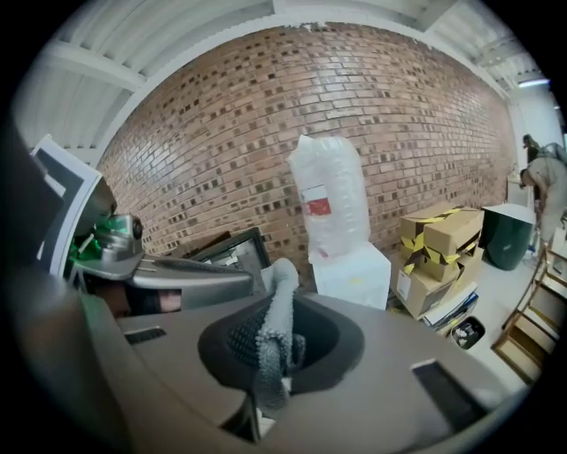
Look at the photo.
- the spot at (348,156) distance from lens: 36.8 cm.
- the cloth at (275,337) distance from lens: 6.6 cm.
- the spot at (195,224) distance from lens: 82.3 cm.
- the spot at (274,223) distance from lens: 77.4 cm.
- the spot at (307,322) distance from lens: 7.4 cm.
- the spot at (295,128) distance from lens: 61.2 cm.
